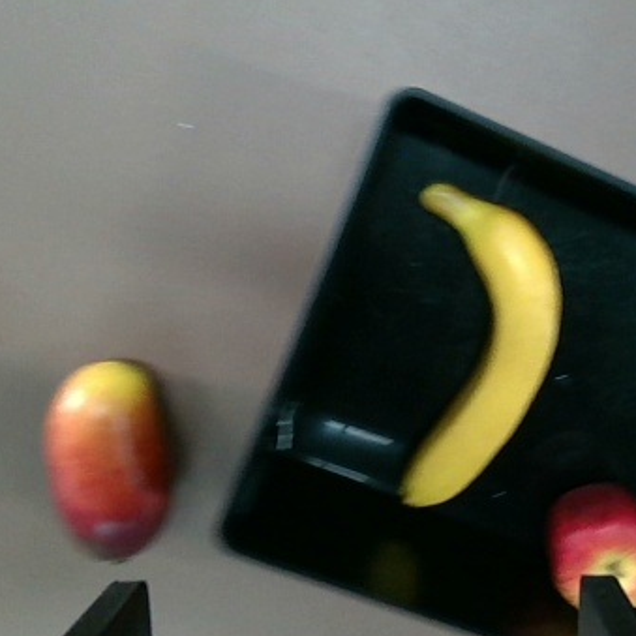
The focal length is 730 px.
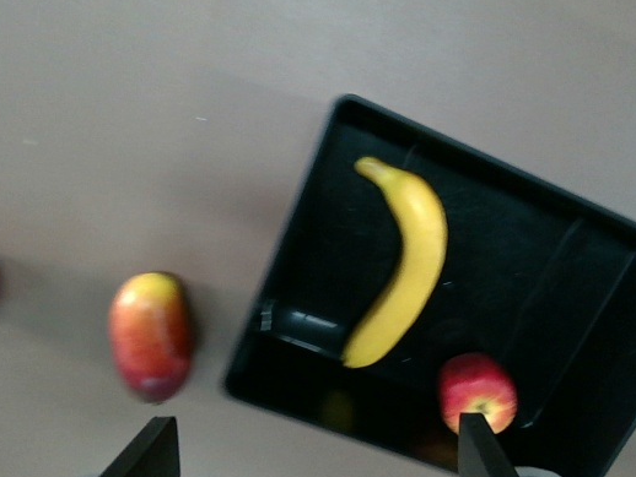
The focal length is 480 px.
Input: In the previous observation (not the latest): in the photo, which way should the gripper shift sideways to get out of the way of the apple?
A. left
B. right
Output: A
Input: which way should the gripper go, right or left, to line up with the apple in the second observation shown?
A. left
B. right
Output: B
